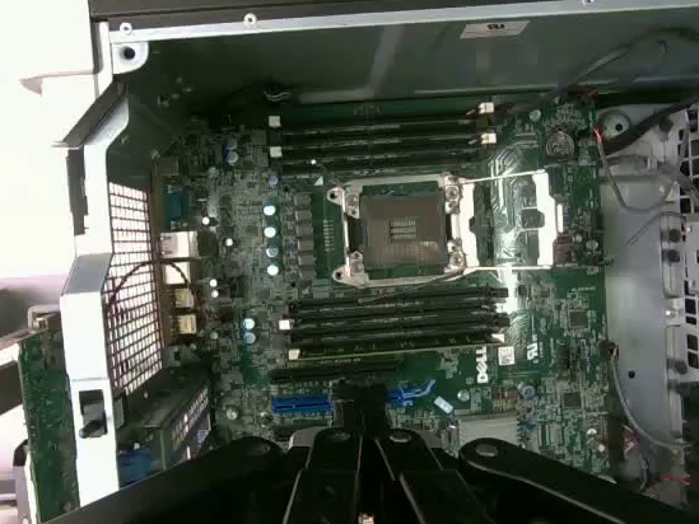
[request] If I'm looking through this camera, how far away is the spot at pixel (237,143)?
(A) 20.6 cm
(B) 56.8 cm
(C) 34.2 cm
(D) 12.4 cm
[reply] C
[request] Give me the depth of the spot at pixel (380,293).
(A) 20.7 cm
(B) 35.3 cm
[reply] B
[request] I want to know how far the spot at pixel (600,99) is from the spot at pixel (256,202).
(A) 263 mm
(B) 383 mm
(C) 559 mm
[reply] A
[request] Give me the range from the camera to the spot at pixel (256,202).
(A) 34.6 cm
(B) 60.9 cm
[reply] A
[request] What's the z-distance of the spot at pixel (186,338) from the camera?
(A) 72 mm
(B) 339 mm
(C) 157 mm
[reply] B
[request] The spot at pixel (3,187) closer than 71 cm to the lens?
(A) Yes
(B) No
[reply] A
